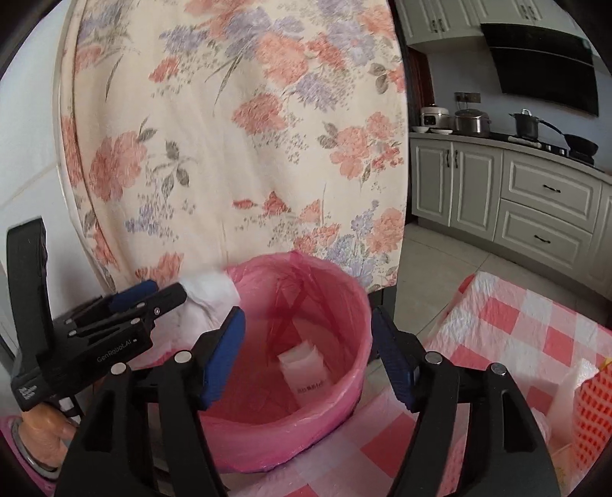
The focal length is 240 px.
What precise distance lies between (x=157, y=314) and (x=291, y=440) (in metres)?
0.136

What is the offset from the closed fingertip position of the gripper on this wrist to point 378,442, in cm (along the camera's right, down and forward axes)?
(6.3, 13.5, 2.5)

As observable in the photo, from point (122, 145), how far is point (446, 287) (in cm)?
147.2

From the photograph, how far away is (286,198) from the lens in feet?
1.296

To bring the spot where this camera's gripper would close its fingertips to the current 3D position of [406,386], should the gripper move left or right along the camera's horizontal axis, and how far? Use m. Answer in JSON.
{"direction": "right", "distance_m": 0.034}

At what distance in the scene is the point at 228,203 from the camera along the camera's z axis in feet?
1.178

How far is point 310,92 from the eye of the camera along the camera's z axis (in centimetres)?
35.1

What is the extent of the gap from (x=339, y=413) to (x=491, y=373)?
0.499ft

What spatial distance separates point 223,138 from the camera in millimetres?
316

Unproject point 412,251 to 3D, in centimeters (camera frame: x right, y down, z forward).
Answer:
(75.0, -1.0, 157.5)

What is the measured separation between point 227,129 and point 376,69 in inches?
14.51

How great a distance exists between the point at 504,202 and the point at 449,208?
0.469 metres

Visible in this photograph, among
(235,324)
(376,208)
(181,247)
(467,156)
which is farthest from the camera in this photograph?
(467,156)

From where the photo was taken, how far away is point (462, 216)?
1.441 m

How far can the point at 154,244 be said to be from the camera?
28.8 cm

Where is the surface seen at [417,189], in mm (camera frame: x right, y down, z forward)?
(883, -512, 1706)

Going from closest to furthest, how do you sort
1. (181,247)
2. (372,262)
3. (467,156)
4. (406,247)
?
(181,247) → (372,262) → (467,156) → (406,247)

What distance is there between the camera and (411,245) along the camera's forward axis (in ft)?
5.375

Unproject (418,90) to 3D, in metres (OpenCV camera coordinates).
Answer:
(1.025, -1.495, 1.621)

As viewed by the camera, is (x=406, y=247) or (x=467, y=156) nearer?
(x=467, y=156)

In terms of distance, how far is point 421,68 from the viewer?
1.515 meters

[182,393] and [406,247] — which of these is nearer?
[182,393]

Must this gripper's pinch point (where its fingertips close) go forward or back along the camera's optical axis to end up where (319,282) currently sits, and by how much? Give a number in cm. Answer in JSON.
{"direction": "forward", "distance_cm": 16.0}

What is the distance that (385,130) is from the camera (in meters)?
0.465

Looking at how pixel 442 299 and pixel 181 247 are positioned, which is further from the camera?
pixel 442 299

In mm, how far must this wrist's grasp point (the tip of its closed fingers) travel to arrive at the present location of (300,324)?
235

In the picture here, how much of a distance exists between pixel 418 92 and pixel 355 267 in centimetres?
207.1
